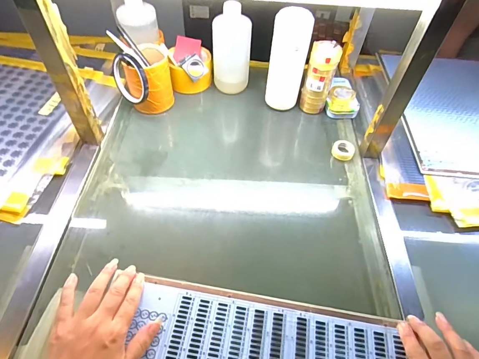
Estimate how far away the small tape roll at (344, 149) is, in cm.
58.9
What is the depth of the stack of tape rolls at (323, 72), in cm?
59.6
